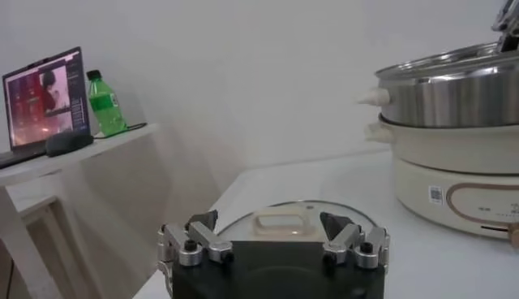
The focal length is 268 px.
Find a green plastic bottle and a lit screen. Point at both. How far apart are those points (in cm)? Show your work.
Green plastic bottle: pixel (106, 102), depth: about 67.4 cm
Lit screen: pixel (45, 98), depth: about 81.3 cm
Offset in the image plane: about 27.6 cm
Depth offset = 81.3 - 67.4 = 13.9 cm
Straight-line distance = sqrt(offset in the image plane^2 + depth offset^2) = sqrt(27.6^2 + 13.9^2) = 30.9 cm
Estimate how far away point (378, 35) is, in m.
0.630
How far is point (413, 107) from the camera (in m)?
0.346
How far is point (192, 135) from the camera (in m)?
0.881
